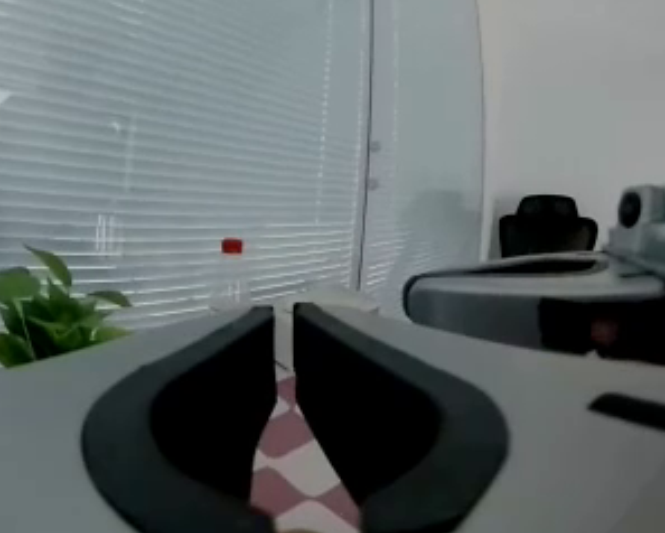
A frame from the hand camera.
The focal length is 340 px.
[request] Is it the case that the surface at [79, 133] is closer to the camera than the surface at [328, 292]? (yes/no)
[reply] Yes.
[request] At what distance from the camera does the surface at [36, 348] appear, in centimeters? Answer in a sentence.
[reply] It's about 29.0 centimetres away.
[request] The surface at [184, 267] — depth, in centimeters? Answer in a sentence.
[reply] It's about 59.0 centimetres away.
